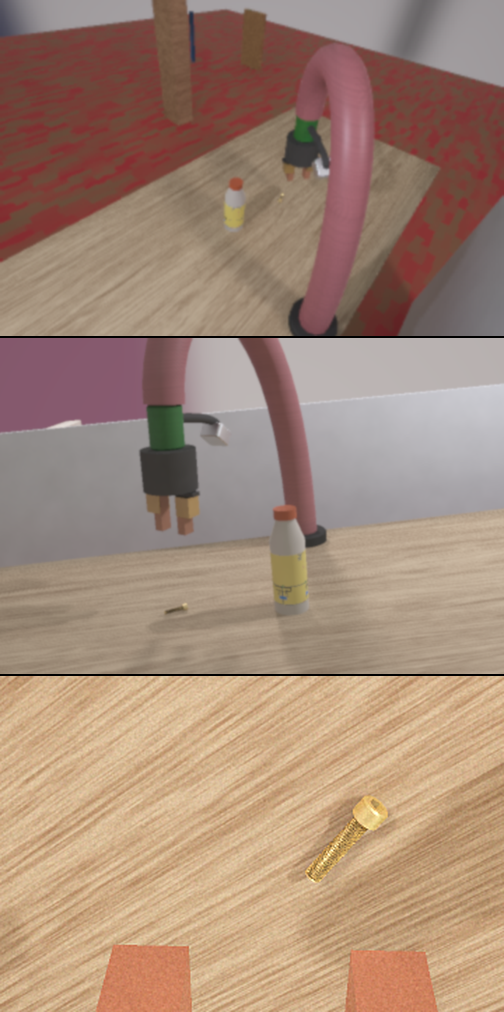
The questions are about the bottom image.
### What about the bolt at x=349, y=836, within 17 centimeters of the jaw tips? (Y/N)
Y

